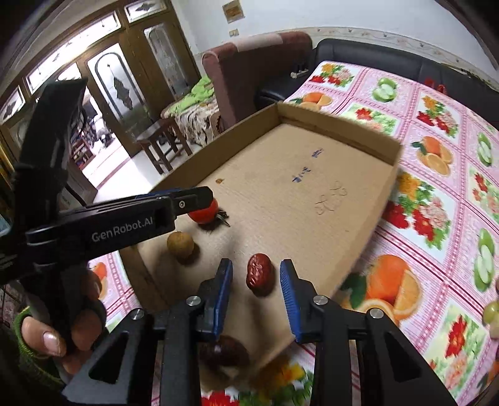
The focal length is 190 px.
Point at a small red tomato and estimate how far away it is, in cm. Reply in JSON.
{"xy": [203, 216], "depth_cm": 18.4}
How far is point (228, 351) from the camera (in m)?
0.11
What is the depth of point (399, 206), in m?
0.17
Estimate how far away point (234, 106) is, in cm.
113.9
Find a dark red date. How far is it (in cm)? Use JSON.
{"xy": [260, 278], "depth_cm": 14.0}
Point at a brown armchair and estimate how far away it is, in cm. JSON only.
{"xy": [236, 66], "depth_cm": 93.6}
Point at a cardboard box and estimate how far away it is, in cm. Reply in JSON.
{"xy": [302, 182], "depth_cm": 20.7}
